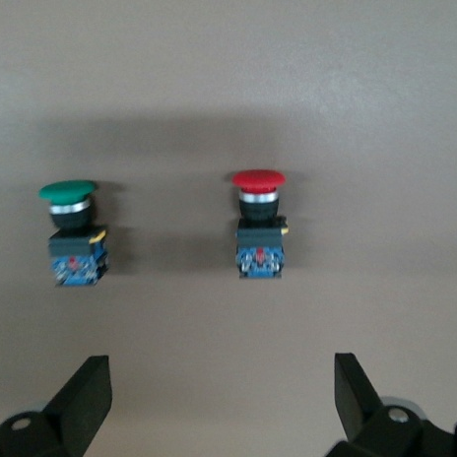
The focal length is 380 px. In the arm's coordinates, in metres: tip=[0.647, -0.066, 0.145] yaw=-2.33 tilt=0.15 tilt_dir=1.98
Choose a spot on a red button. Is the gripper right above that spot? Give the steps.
Red button: pixel (259, 226)
Spot straight below the gripper: (241, 259)
Error right in the picture ≈ 0.013 m
Error up in the picture ≈ 0.024 m
Picture right, in the arm's axes = (cos(yaw), sin(yaw)) = (cos(-2.33), sin(-2.33)) = (-0.688, -0.725)
Picture up, in the arm's axes = (-sin(yaw), cos(yaw)) = (0.725, -0.688)
Move = error right × picture right + error up × picture up = 0.013 × (-0.688, -0.725) + 0.024 × (0.725, -0.688) = (0.008, -0.026) m
Goal = tip + move = (0.647, -0.066) + (0.008, -0.026) = (0.655, -0.092) m
Distance to move = √(0.008² + (-0.026)²) = 0.027 m
Lined up (within 0.02 m)? 0.027 ≥ 0.02, so no
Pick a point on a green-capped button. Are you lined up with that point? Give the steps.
Green-capped button: pixel (71, 231)
Spot straight below the gripper: (241, 259)
Error right in the picture ≈ -0.134 m
Error up in the picture ≈ 0.018 m
Picture right, in the arm's axes = (cos(yaw), sin(yaw)) = (cos(-2.33), sin(-2.33)) = (-0.688, -0.725)
Picture up, in the arm's axes = (-sin(yaw), cos(yaw)) = (0.725, -0.688)
Move = error right × picture right + error up × picture up = -0.134 × (-0.688, -0.725) + 0.018 × (0.725, -0.688) = (0.105, 0.085) m
Goal = tip + move = (0.647, -0.066) + (0.105, 0.085) = (0.752, 0.019) m
Distance to move = √(0.105² + 0.085²) = 0.135 m
Lined up (within 0.02 m)? 0.135 ≥ 0.02, so no
